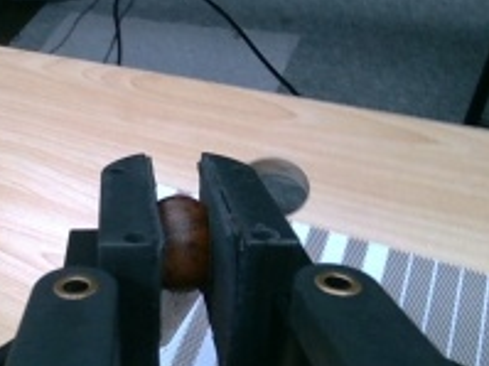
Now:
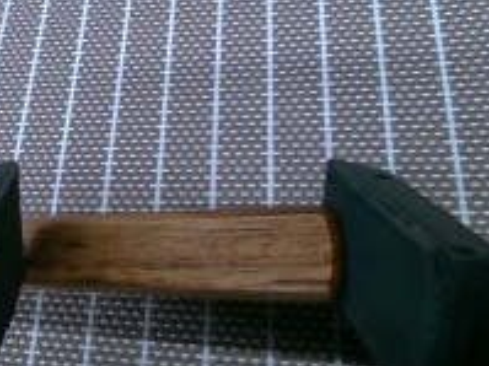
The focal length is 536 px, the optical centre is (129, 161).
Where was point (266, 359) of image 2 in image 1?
out of view
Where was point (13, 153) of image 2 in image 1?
out of view
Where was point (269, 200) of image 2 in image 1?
out of view
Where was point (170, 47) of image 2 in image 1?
out of view
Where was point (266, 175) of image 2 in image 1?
out of view
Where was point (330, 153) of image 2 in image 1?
out of view
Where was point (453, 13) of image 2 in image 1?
out of view
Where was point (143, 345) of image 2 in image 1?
out of view
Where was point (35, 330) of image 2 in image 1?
out of view
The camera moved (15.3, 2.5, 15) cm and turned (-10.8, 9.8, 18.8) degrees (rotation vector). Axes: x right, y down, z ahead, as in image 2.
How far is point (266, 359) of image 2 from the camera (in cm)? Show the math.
Match in image 1: out of view, so can't triangulate
Estimated depth ≈ 10.6 cm
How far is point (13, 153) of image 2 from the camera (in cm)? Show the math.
Match in image 1: out of view, so can't triangulate
Estimated depth ≈ 14.0 cm
